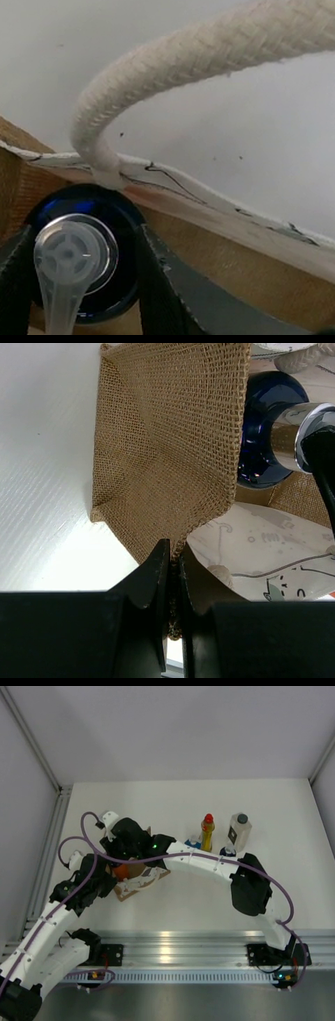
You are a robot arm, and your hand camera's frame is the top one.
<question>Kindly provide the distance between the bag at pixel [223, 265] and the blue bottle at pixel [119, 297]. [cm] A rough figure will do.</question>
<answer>around 17 centimetres</answer>
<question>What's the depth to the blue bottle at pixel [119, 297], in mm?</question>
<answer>around 145 millimetres</answer>
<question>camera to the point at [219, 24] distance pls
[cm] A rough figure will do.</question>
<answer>around 7 centimetres</answer>
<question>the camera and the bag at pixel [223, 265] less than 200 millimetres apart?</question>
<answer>no</answer>
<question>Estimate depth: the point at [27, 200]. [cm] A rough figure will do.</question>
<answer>around 18 centimetres</answer>
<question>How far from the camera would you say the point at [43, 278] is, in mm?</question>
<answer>around 128 millimetres</answer>
